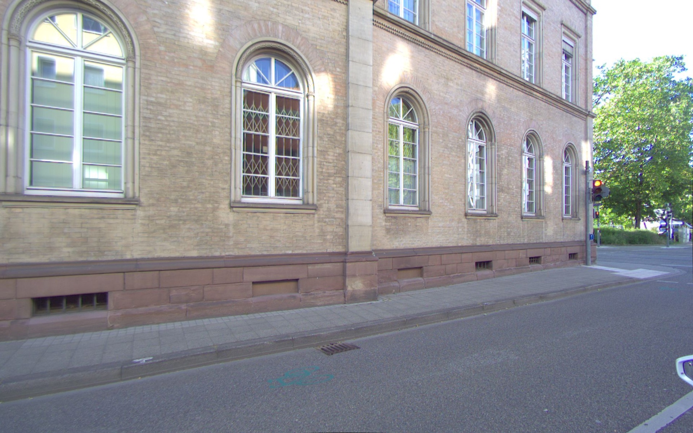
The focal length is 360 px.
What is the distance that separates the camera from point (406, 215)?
833cm

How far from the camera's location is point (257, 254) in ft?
20.1

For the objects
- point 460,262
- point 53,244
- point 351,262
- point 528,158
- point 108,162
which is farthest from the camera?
point 528,158

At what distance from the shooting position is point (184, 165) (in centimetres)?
561

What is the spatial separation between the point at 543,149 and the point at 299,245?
33.3 feet

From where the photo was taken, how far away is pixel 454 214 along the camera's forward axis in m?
9.45

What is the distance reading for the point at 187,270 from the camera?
218 inches

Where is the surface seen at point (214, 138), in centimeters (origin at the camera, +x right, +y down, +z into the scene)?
(-221, -128, 584)

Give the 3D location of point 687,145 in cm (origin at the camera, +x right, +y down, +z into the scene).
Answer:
(2917, -608, 3061)

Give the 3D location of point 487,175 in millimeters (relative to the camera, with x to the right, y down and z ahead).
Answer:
(4116, -1231, 10562)

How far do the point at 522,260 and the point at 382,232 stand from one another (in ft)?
19.9

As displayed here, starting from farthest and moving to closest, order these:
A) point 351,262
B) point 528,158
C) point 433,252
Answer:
point 528,158
point 433,252
point 351,262

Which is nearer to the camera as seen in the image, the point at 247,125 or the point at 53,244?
the point at 53,244

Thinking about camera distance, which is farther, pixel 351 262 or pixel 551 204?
pixel 551 204

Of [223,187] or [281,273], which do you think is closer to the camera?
[223,187]

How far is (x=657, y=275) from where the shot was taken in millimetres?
11434

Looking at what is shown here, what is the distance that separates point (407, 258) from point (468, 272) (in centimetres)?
232

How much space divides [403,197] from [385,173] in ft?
2.95

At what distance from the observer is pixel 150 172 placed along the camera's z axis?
5393mm

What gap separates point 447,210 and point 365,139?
3.42 metres

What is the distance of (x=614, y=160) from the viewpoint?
31520 millimetres

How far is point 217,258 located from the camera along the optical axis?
587cm

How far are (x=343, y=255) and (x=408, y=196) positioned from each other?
2.93 metres
